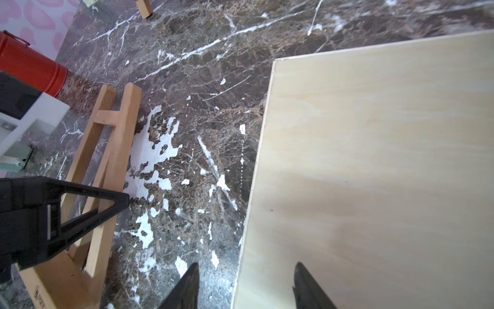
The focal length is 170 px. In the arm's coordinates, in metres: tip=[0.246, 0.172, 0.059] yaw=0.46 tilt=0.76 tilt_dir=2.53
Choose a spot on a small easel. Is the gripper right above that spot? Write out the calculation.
Small easel: pixel (60, 286)
Where the gripper would land: (272, 233)
Error right in the picture ≈ -0.189 m
Error up in the picture ≈ -0.052 m
Picture right, in the arm's axes = (cos(yaw), sin(yaw)) = (cos(0.46), sin(0.46)) = (0.896, 0.444)
Picture up, in the arm's axes = (-sin(yaw), cos(yaw)) = (-0.444, 0.896)
Move = error right · picture right + error up · picture up = -0.189 · (0.896, 0.444) + (-0.052) · (-0.444, 0.896) = (-0.146, -0.131) m
New position = tip + move = (0.246, 0.172) + (-0.146, -0.131) = (0.100, 0.041) m
Length of the move = √((-0.146)² + (-0.131)²) = 0.196 m
Lined up (within 0.02 m)? 0.196 ≥ 0.02, so no
